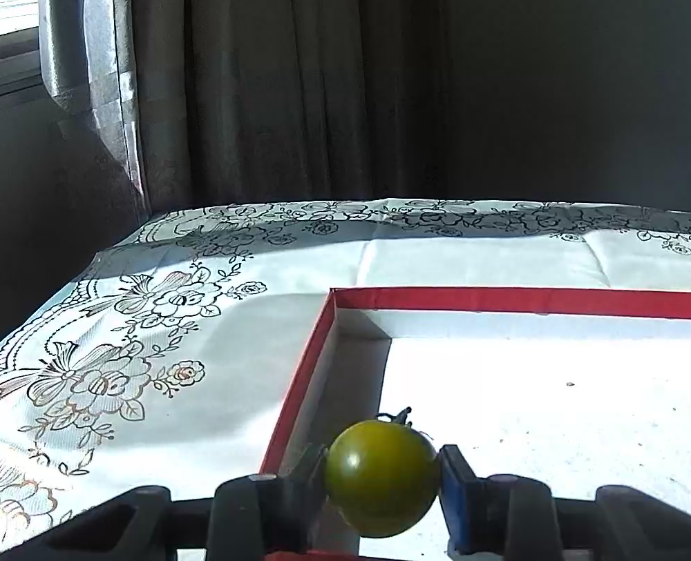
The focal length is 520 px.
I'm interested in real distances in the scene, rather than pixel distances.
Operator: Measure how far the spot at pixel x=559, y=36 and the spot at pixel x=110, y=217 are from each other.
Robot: 101.2 cm.
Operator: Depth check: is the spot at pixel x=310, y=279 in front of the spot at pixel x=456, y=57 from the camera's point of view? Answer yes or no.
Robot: Yes.
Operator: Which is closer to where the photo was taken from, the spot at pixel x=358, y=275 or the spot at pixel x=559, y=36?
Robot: The spot at pixel x=358, y=275.
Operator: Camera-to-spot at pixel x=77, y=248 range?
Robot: 66.5 cm.
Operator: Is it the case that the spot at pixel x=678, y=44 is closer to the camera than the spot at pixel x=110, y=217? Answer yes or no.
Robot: No.
